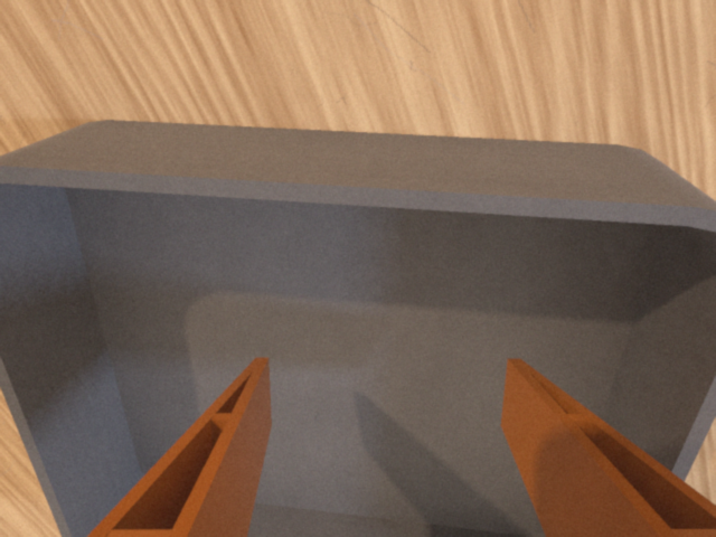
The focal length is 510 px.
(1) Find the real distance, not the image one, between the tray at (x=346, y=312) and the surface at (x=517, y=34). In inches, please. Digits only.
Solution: 2.8
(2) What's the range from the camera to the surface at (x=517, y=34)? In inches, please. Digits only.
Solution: 3.8
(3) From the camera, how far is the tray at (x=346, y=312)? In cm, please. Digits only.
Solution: 12.8
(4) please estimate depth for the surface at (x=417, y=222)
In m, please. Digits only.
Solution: 0.115
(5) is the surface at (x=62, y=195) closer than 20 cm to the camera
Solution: Yes
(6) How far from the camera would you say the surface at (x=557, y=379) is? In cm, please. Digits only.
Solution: 13.0
